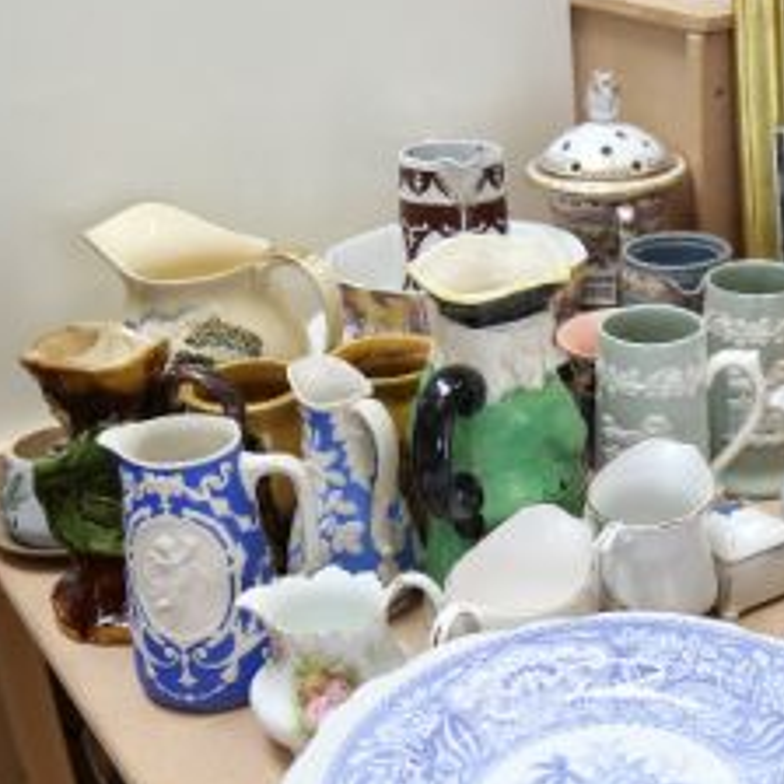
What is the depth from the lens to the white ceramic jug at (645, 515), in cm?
88.0
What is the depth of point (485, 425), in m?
0.898
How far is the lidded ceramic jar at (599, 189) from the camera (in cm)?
119.5
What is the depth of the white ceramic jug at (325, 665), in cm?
81.2
